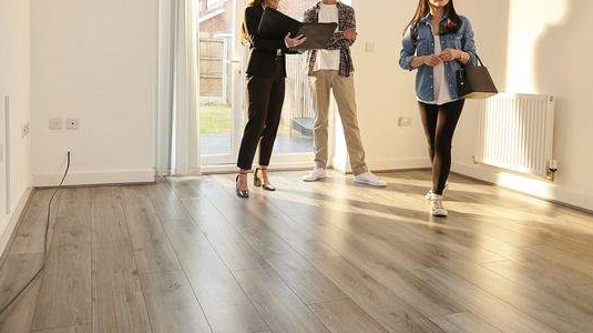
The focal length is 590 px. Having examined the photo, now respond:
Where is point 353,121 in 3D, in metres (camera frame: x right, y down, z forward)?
(0.45, -0.36, 4.69)

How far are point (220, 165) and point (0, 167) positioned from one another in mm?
2450

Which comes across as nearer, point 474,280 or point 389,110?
point 474,280

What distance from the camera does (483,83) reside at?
339cm

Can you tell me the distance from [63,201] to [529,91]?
3398 millimetres

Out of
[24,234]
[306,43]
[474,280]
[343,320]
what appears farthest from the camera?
[306,43]

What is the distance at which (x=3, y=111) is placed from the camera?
2903 mm

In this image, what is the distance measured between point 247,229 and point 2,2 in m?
1.63

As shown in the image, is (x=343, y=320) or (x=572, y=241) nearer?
(x=343, y=320)

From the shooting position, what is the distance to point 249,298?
222 centimetres

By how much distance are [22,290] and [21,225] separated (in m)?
1.06

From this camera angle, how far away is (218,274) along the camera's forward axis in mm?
2478

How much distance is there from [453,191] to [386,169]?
3.50ft

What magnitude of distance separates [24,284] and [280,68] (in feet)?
7.43

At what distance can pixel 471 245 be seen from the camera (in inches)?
117

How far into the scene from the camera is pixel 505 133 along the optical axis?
454cm

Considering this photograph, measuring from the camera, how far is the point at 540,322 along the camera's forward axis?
2.03 metres

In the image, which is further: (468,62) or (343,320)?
(468,62)

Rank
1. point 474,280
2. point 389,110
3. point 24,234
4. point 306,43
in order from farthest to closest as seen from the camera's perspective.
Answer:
1. point 389,110
2. point 306,43
3. point 24,234
4. point 474,280

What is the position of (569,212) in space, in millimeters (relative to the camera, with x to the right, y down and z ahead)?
(1791, 302, 3850)

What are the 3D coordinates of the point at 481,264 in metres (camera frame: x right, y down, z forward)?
(0.84, 0.45, 2.68)

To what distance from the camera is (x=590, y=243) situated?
3.08 m

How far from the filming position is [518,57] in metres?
4.53
